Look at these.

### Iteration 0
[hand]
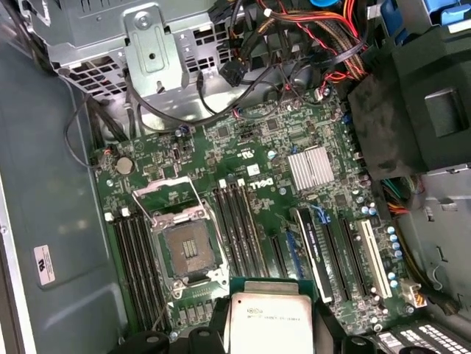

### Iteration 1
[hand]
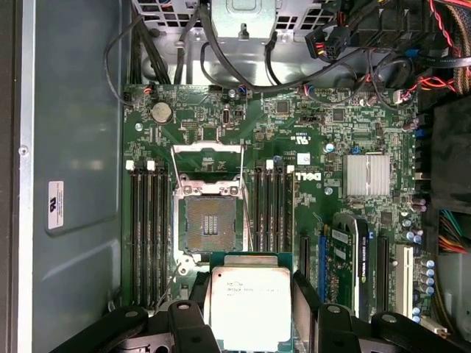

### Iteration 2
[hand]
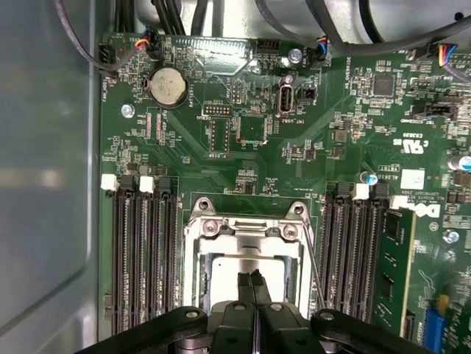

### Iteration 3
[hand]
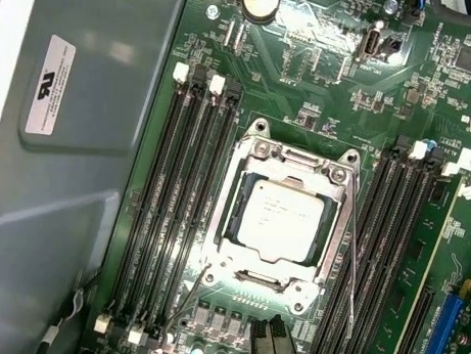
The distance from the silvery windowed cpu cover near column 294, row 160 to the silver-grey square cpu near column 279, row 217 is 3 cm.
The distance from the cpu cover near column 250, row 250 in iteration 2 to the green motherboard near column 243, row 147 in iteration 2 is 6 cm.
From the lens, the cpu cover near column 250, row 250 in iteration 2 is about 17 cm away.
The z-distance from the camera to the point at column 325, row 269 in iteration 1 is 29 cm.
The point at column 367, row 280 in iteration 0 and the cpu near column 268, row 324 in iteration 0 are 23 cm apart.
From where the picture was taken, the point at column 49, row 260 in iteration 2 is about 13 cm away.
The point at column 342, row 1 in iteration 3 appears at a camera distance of 23 cm.
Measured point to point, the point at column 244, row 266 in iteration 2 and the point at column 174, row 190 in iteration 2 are 6 cm apart.
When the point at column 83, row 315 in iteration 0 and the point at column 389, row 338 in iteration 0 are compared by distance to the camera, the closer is the point at column 83, row 315 in iteration 0.
